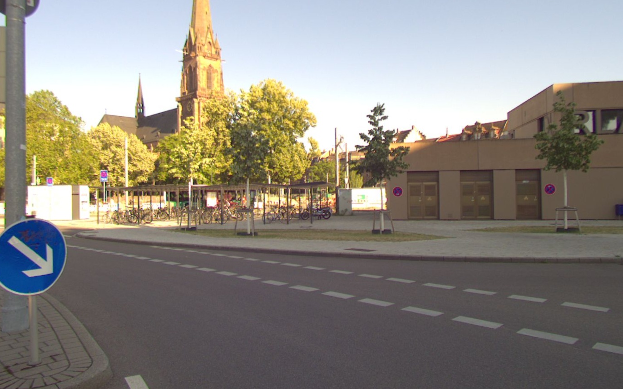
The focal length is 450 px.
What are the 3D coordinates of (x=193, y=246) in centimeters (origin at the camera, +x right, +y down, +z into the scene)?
(-372, 159, 1411)

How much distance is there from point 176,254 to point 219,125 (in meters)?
65.5

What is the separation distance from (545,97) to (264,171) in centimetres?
1798

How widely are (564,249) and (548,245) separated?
1145 mm

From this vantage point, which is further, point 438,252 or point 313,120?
point 313,120

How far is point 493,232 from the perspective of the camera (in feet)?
68.8

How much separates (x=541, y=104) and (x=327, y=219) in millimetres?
14942

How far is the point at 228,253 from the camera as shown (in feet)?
41.9

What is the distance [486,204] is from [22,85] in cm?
2606

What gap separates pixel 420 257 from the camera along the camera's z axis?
1115 centimetres

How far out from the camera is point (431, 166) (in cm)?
2705

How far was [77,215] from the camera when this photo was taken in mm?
36668

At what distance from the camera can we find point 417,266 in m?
10.2

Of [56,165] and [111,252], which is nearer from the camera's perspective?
[111,252]

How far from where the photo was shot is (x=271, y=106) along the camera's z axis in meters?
70.1

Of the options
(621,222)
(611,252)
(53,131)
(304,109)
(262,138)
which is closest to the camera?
(611,252)

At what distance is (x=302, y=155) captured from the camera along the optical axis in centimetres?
7409

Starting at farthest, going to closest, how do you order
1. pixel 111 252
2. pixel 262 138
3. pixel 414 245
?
1. pixel 262 138
2. pixel 414 245
3. pixel 111 252

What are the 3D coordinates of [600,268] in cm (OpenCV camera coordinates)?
(613, 152, 1003)

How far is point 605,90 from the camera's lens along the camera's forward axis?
25.8 m

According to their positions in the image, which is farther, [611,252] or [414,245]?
[414,245]

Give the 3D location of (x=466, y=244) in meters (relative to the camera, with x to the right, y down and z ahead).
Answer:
(5.01, 1.57, 15.05)

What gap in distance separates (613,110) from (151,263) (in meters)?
26.3
